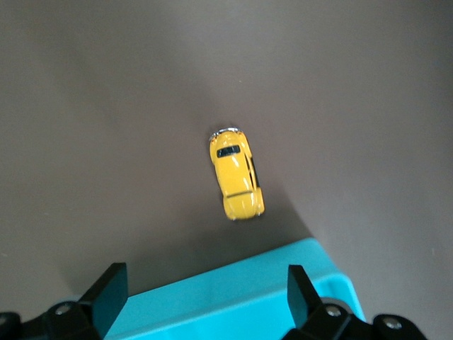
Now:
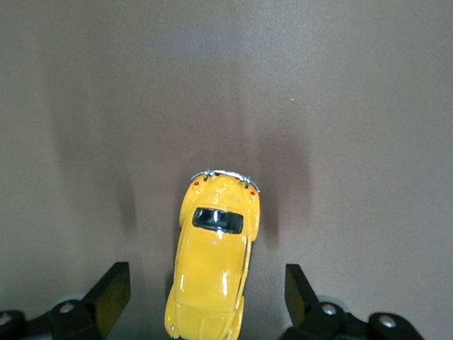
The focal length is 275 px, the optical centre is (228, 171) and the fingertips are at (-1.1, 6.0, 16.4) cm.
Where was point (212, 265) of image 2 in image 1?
[235, 174]
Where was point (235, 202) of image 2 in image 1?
[233, 141]
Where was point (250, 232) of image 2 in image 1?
[245, 152]
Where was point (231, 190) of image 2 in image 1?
[229, 137]
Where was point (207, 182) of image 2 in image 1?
[217, 138]
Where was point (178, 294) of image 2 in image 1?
[226, 196]
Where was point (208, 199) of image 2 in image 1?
[221, 144]
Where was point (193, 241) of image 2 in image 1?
[221, 166]
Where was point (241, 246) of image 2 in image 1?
[243, 161]
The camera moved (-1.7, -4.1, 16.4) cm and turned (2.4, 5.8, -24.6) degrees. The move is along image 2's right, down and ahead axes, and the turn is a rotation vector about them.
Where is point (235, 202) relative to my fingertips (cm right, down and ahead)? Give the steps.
Same point in image 1: (233, 141)
Lens distortion: small
Corrected for the turn = (233, 141) rotated by (-2.4, -5.8, 24.6) degrees = (216, 151)
Disparity in y = 151 − 202 = -51 px
Pixels from centre = 151 − 171 = -20 px
Depth = (focal length × move down − pixels from centre × move ahead) ÷ disparity = (275 × (-4.1) − (-20) × 16.4) ÷ (-51) = (-1127.5 − (-328)) ÷ (-51) = -799.5 ÷ (-51) = 15.7 cm
Right of the camera = (x − centre x) × depth ÷ focal length = (235 − 228) × 15.7 ÷ 275 = 0.4 cm
Down from the camera = (y − centre y) × depth ÷ focal length = (202 − 171) × 15.7 ÷ 275 = 1.8 cm
Offset = (right, down, depth) − fingertips = (0.4, 1.8, 15.7) − (-1.1, 6.0, 16.4) = (1.5, -4.2, -0.7) cm
Is that point where the fingertips would close? no
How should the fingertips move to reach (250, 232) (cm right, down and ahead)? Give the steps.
Same point in image 1: (245, 152)
Lens distortion: small
Corrected for the turn = (245, 152) rotated by (-2.4, -5.8, 24.6) degrees = (222, 166)
Disparity in y = 166 − 232 = -66 px
Pixels from centre = 166 − 171 = -5 px
Depth = (focal length × move down − pixels from centre × move ahead) ÷ disparity = (275 × (-4.1) − (-5) × 16.4) ÷ (-66) = (-1127.5 − (-82)) ÷ (-66) = -1045.5 ÷ (-66) = 15.8 cm
Right of the camera = (x − centre x) × depth ÷ focal length = (250 − 228) × 15.8 ÷ 275 = 1.3 cm
Down from the camera = (y − centre y) × depth ÷ focal length = (232 − 171) × 15.8 ÷ 275 = 3.5 cm
Offset = (right, down, depth) − fingertips = (1.3, 3.5, 15.8) − (-1.1, 6.0, 16.4) = (2.4, -2.5, -0.6) cm
Is that point where the fingertips would close? no
